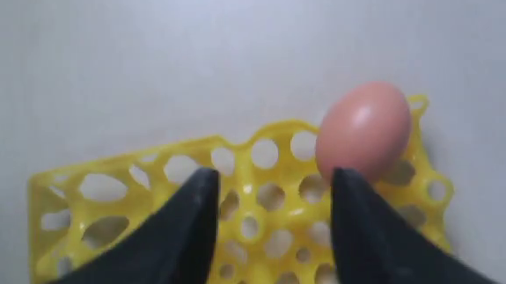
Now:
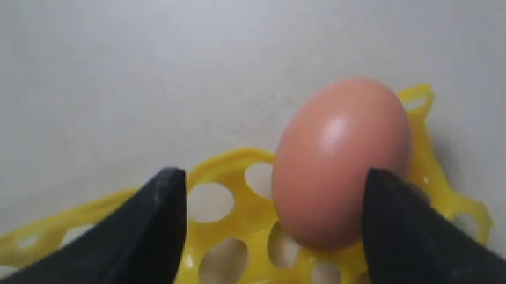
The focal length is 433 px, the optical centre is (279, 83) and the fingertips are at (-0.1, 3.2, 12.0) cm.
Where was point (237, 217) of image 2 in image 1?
[277, 170]
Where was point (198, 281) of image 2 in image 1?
[255, 202]
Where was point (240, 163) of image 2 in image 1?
[289, 129]
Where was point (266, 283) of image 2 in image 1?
[303, 210]
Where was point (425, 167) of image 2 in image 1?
[415, 149]
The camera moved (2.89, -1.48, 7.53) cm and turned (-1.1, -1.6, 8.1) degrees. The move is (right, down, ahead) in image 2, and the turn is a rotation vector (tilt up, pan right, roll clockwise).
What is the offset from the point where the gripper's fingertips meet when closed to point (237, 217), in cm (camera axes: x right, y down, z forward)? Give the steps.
Same point in image 1: (277, 170)
Lens distortion: small
Without the rotation = (277, 170) rotated by (1.1, 1.6, -8.1) degrees = (301, 160)
Parallax in x = 301 − 237 = 64 px
Pixels from centre = 301 − 279 = 22 px
Depth = (focal length × move right − pixels from centre × move ahead) / parallax = (433 × 2.89 − 22 × 7.53) / 64 = (1251.37 − 165.66) / 64 = 1085.71 / 64 = 17.0 cm
Right of the camera = (x − centre x) × depth / focal length = (237 − 279) × 17.0 / 433 = -1.6 cm
Down from the camera = (y − centre y) × depth / focal length = (217 − 83) × 17.0 / 433 = 5.3 cm
From the fingertips = (right, down, depth) − fingertips = (-1.6, 5.3, 17.0) − (-0.1, 3.2, 12.0) = (-1.5, 2.1, 5.0) cm
Would closing now pinch that exact spot? no
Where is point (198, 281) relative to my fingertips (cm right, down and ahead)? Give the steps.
Same point in image 1: (255, 202)
Lens distortion: small
Without the rotation = (255, 202) rotated by (1.1, 1.6, -8.1) degrees = (283, 194)
Parallax in y = 194 − 281 = -87 px
Pixels from centre = 194 − 83 = 111 px
Depth = (focal length × move down − pixels from centre × move ahead) / parallax = (433 × (-1.48) − 111 × 7.53) / (-87) = (-640.84 − 835.83) / (-87) = -1476.67 / (-87) = 17.0 cm
Right of the camera = (x − centre x) × depth / focal length = (198 − 279) × 17.0 / 433 = -3.2 cm
Down from the camera = (y − centre y) × depth / focal length = (281 − 83) × 17.0 / 433 = 7.8 cm
From the fingertips = (right, down, depth) − fingertips = (-3.2, 7.8, 17.0) − (-0.1, 3.2, 12.0) = (-3.1, 4.6, 5.0) cm
Would closing now pinch that exact spot? no
